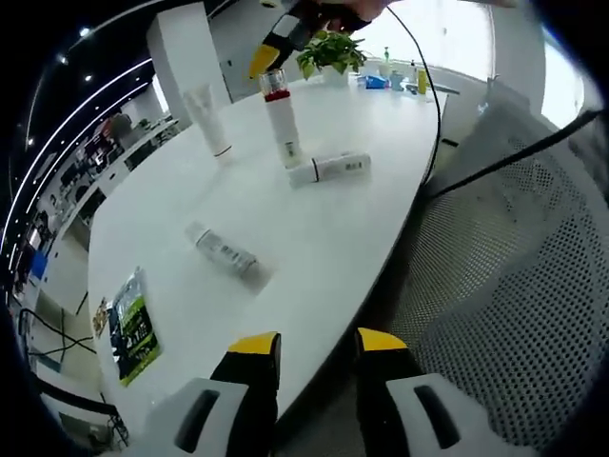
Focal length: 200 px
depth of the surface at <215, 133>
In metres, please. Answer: Around 0.310 metres.
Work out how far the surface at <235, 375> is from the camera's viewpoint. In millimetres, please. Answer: Around 62 millimetres.
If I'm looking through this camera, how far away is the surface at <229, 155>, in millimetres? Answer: Around 361 millimetres.
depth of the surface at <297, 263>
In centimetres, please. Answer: Around 20.2 centimetres.
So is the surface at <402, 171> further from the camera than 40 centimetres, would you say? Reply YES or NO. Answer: NO.
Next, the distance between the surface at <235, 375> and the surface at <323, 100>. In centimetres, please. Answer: Around 78.8 centimetres.
